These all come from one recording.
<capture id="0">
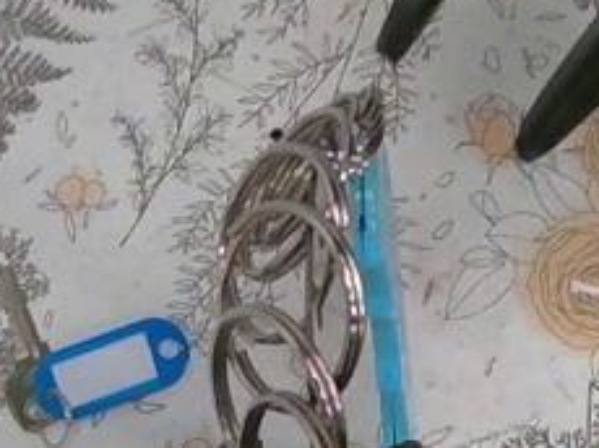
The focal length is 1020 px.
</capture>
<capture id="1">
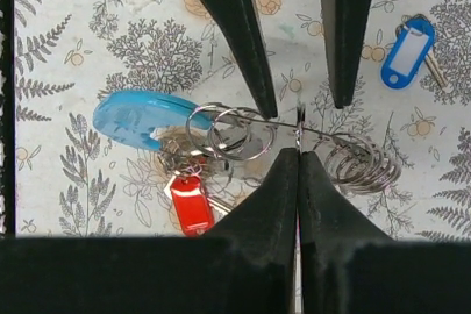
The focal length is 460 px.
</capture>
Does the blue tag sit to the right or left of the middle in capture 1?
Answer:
right
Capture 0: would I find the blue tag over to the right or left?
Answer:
left
